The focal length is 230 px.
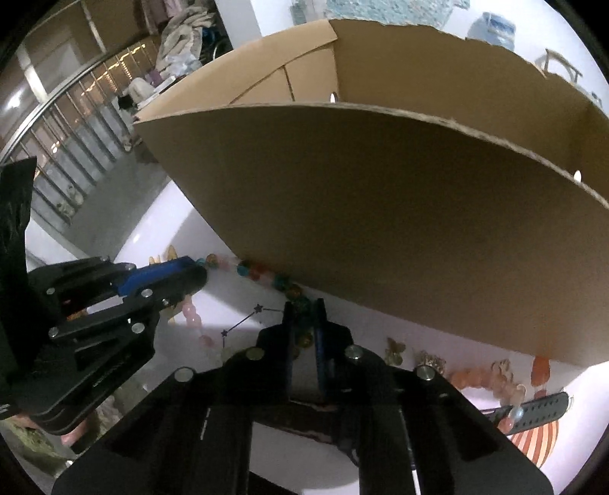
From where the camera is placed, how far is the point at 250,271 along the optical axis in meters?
0.150

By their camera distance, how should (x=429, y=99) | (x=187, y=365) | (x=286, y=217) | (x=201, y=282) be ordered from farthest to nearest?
(x=429, y=99) > (x=201, y=282) > (x=187, y=365) > (x=286, y=217)

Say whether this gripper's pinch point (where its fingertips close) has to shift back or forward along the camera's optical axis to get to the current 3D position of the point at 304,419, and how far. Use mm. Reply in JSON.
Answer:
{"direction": "back", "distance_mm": 30}

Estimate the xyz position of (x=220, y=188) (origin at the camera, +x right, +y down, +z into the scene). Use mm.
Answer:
(-31, -24, 82)

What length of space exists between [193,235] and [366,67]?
0.239 m

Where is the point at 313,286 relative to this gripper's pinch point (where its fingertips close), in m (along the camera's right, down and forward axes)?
(0.005, -0.016, 0.006)

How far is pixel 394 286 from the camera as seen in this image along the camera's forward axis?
0.290 ft

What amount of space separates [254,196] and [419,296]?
0.075 m

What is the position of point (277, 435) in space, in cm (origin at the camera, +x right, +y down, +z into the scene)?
(-1.3, 10.0, 9.8)

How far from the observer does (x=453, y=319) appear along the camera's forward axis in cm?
8.9

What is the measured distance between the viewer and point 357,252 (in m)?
0.078

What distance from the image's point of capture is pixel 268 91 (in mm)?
127

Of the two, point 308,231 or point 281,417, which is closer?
point 308,231

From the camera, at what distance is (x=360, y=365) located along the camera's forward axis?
0.070 meters

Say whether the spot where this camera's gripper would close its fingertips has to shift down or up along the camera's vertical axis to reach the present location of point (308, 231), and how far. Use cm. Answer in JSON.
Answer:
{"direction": "up", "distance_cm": 4.3}

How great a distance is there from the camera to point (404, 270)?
7.5 centimetres

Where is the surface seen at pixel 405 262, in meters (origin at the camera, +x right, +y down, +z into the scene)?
(0.034, 0.004, 0.071)

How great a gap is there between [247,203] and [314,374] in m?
0.092

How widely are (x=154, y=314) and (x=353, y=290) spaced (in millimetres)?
100

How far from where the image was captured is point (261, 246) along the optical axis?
11.8cm

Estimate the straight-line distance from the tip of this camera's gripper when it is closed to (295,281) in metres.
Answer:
0.022

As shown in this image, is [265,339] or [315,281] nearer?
[265,339]

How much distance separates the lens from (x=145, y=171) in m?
1.281

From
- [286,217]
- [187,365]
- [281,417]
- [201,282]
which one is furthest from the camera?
[201,282]

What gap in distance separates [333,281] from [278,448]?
9.9 cm

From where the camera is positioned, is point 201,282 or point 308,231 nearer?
point 308,231
